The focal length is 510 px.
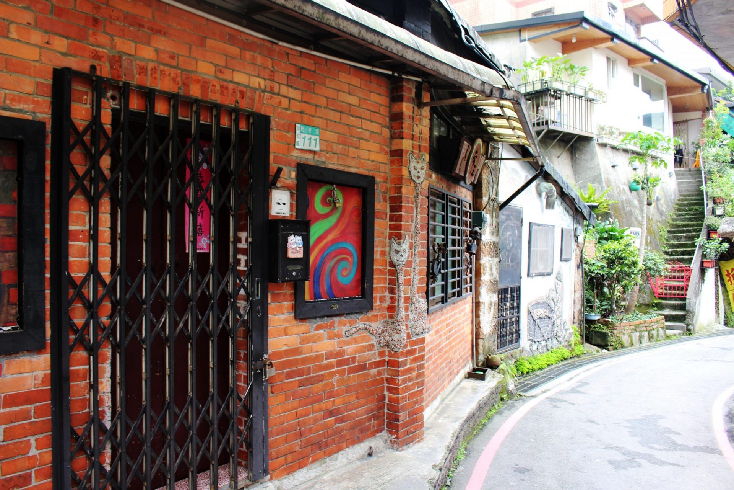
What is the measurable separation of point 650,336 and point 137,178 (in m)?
15.0

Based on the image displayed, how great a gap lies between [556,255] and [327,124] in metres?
9.60

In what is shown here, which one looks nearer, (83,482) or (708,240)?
(83,482)

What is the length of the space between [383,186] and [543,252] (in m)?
7.88

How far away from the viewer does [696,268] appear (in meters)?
17.1

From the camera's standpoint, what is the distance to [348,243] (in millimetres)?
4543

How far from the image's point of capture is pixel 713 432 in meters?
6.55

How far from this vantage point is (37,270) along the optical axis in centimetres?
264

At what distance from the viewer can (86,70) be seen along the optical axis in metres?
2.80

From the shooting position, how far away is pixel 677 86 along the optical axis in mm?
26141

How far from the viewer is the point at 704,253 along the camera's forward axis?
59.4ft

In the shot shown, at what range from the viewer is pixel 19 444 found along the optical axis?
260 cm

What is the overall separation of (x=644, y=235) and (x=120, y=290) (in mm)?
17270

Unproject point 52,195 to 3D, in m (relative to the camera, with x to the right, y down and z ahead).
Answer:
(-1.66, -0.26, 2.69)

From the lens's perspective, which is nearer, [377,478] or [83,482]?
[83,482]

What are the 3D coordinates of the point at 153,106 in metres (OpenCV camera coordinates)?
(-1.28, -0.83, 3.06)

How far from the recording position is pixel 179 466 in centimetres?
375

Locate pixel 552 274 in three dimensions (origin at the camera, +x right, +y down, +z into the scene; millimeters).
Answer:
(4423, 697, 12148)

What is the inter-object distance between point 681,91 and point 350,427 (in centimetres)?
2883

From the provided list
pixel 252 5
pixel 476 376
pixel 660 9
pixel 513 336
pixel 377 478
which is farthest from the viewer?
pixel 660 9

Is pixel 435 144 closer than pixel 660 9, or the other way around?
pixel 435 144

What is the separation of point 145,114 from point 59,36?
579mm

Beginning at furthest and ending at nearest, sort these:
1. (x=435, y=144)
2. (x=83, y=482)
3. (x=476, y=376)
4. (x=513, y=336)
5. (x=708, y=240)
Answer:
1. (x=708, y=240)
2. (x=513, y=336)
3. (x=476, y=376)
4. (x=435, y=144)
5. (x=83, y=482)
